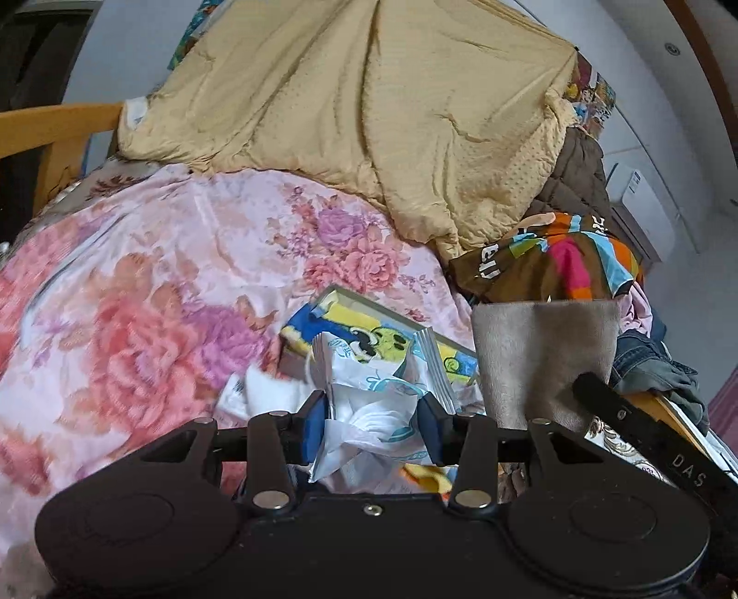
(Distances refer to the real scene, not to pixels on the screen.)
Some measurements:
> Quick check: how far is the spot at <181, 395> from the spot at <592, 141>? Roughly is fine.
Roughly 1312 millimetres.
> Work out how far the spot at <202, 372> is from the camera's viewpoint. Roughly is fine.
Approximately 321 millimetres.
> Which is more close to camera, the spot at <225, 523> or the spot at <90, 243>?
Closer: the spot at <225, 523>
